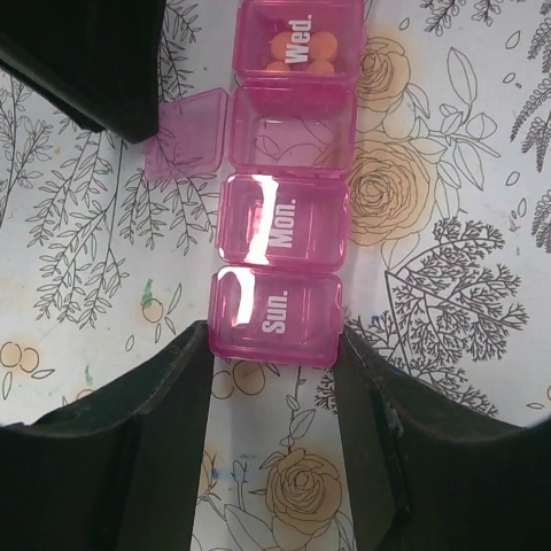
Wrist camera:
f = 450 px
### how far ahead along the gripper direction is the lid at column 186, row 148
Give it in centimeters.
The lid at column 186, row 148 lies ahead of the gripper tips, along the gripper axis, by 5.9 cm.

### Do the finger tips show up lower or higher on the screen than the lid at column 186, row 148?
The finger tips are lower in the camera image.

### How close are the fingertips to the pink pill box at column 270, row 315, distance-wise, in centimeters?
Distance from the claw tips to the pink pill box at column 270, row 315 is estimated at 1.8 cm.

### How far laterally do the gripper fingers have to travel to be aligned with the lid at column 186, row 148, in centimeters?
With respect to the gripper tips, the lateral displacement of the lid at column 186, row 148 is 3.2 cm to the left.

